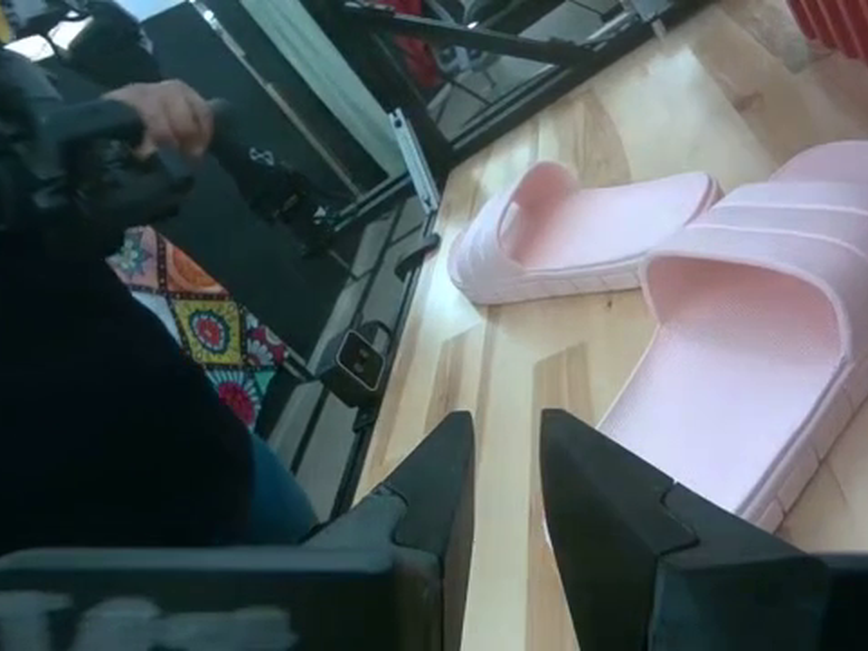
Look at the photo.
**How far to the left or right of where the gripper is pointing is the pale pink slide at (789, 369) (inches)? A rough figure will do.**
Right: 5 in

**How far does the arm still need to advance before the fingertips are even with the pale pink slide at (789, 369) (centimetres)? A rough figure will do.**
11 cm

